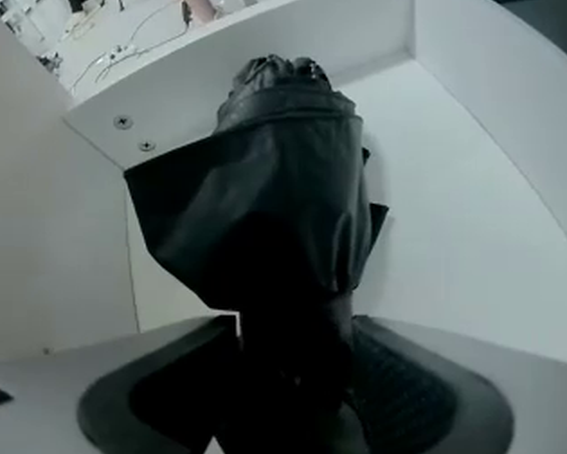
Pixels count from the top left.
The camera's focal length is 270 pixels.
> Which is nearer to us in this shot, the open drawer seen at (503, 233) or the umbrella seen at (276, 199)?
The umbrella.
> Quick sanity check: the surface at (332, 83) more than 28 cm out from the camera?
No.
